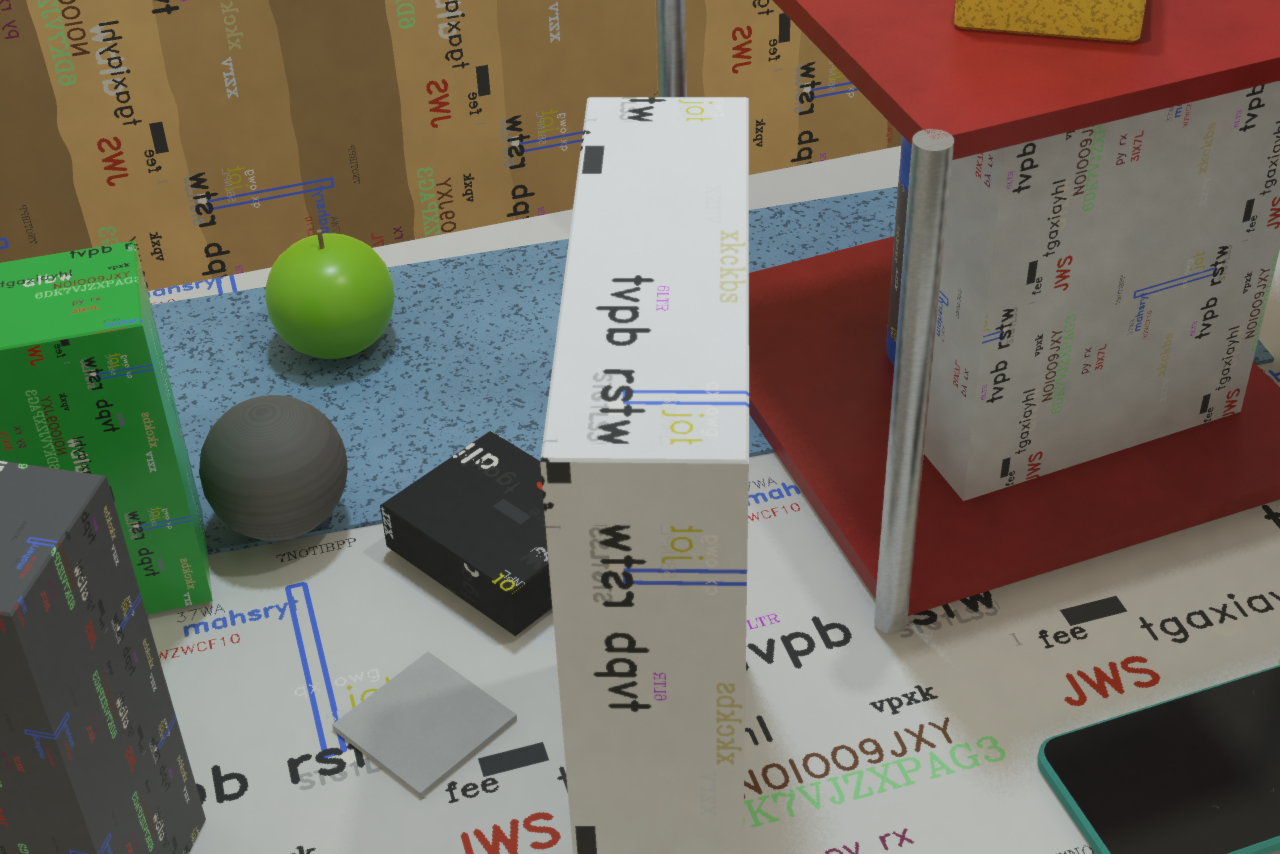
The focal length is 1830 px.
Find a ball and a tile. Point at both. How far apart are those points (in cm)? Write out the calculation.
Ball: at (273, 467), depth ~ 80.6 cm
Tile: at (424, 723), depth ~ 76.2 cm
Offset across the image ~ 12.8 cm
Depth offset = 80.6 - 76.2 = 4.4 cm
Distance = sqrt(offset across the image**2 + depth offset**2) = sqrt(12.8**2 + 4.4**2) = 13.5 cm
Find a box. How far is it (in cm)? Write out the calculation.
Position in the image: (653, 478)
Edge pixels: (541, 475), (748, 475)
Apparent span = 748 - 541 = 207 px
True span ~ 5.4 cm
Distance = focal length * true span / apparent span = 1830 * 5.4 / 207 = 47.7 cm
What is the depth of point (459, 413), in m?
0.917
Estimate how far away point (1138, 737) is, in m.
0.741
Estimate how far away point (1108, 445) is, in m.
0.859
